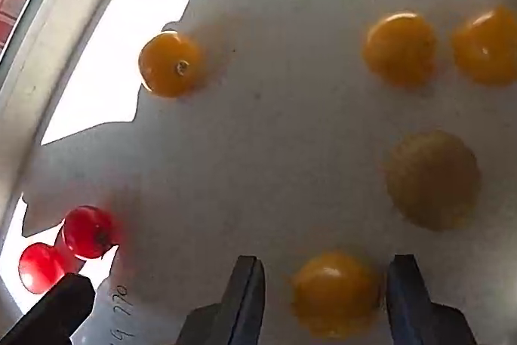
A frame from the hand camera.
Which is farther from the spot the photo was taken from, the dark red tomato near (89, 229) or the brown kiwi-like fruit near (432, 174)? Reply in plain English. the dark red tomato
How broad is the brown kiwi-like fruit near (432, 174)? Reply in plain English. I'd put it at 24 mm.
